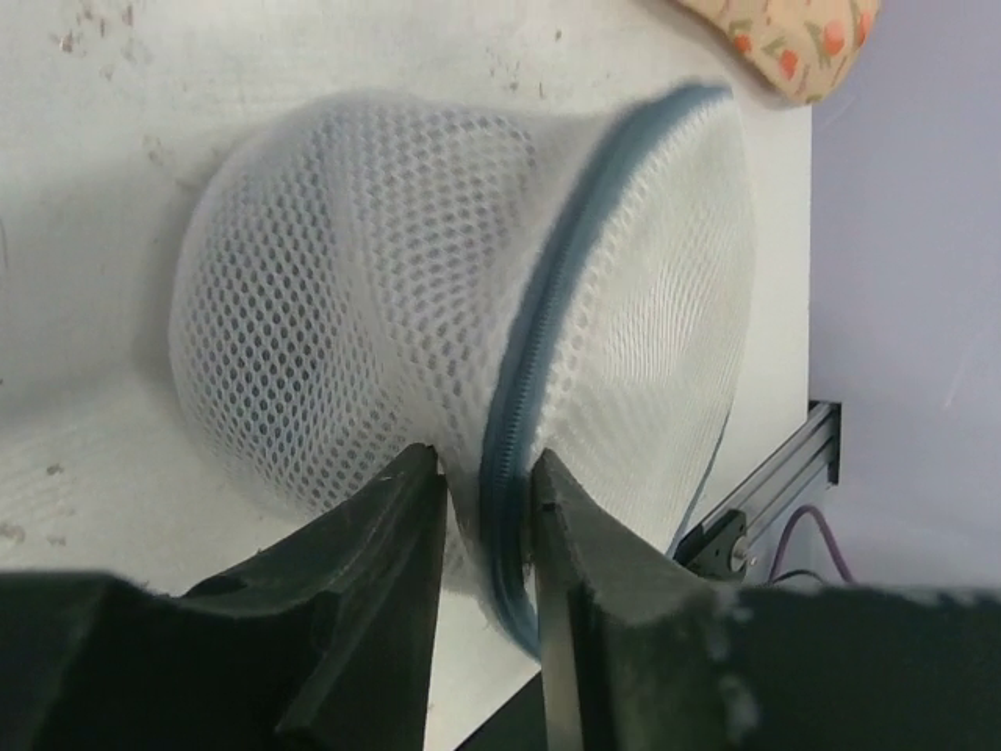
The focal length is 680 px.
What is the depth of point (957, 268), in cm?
55.9
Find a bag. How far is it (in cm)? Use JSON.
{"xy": [466, 269], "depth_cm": 13.6}
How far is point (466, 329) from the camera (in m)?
0.132
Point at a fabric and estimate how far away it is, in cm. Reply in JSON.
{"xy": [798, 38], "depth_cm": 42.8}
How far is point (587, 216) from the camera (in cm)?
13.0
